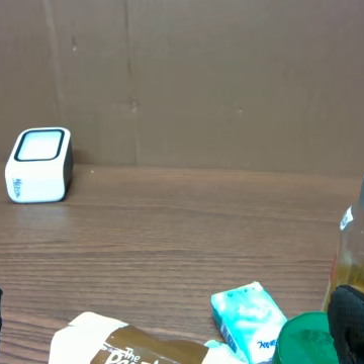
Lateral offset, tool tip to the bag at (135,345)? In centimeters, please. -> left: 2.7 cm
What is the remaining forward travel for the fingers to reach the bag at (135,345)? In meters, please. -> 0.092 m
